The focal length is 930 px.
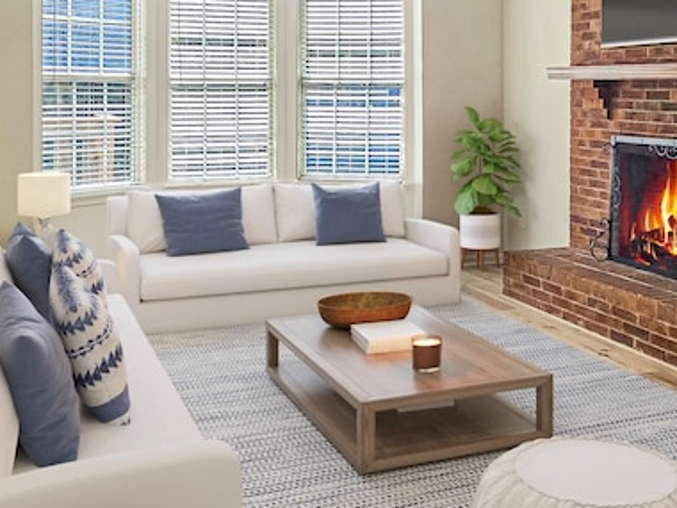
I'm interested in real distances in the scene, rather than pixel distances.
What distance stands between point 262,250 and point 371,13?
253 cm

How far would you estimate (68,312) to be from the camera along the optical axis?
2.64 metres

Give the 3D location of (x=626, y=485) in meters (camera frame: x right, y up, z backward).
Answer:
(0.69, -0.55, -2.20)

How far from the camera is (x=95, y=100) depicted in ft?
22.0

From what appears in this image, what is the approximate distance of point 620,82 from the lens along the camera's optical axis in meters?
5.63

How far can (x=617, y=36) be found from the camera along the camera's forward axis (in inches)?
221

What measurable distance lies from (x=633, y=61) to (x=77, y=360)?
4056 mm

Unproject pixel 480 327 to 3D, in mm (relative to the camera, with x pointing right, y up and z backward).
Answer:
(810, -417, -5289)

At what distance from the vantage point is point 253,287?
536 cm

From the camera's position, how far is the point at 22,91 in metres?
6.09

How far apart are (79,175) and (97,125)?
1.25 feet

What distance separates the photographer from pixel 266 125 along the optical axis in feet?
24.0

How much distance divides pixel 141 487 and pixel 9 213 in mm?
4454

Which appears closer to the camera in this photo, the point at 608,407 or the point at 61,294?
the point at 61,294

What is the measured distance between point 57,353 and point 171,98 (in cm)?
485

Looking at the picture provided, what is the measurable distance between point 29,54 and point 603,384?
4.13 metres

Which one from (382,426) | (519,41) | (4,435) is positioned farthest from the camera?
(519,41)

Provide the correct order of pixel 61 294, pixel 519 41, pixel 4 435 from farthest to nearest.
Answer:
pixel 519 41
pixel 61 294
pixel 4 435

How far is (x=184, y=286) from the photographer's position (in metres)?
5.23

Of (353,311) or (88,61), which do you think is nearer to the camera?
(353,311)

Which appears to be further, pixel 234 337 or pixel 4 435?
pixel 234 337

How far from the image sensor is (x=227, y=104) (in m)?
7.19

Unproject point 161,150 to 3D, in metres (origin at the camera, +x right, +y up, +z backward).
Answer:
(-1.32, 0.77, -7.06)
